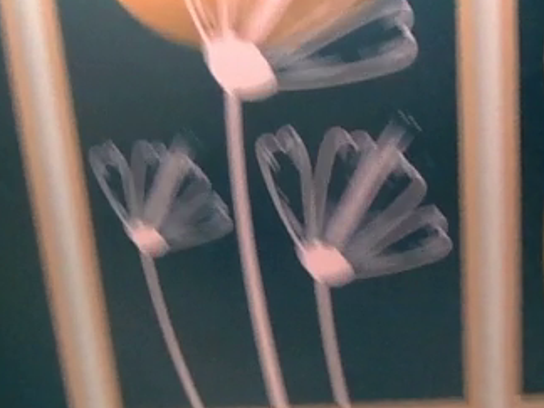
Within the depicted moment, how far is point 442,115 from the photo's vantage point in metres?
0.510

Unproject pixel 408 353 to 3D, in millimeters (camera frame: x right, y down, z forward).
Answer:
(117, 127, 553)

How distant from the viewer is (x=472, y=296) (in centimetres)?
53.5

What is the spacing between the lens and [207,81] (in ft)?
1.738

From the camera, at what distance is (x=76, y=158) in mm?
557

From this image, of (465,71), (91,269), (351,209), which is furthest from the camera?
(91,269)

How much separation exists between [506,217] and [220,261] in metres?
0.237

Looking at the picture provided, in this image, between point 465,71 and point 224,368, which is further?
point 224,368

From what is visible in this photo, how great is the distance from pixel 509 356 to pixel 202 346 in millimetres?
263

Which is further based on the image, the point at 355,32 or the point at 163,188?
the point at 163,188

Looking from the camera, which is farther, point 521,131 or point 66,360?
point 66,360

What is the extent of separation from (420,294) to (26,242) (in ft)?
1.095

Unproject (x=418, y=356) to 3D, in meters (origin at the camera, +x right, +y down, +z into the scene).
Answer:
(0.125, 0.130, 0.552)

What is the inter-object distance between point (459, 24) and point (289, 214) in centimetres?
19.8

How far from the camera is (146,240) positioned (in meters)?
0.564

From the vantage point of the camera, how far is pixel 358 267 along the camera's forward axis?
1.785ft

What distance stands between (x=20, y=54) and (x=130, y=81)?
88mm

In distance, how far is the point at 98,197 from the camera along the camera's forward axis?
0.561m

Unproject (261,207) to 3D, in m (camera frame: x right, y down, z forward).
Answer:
(-0.008, 0.003, 0.545)

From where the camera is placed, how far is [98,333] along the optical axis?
58.7cm

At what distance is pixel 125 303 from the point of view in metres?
0.578

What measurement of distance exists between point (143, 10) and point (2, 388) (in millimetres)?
354

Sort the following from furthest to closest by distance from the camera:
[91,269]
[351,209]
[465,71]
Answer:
[91,269] > [351,209] > [465,71]
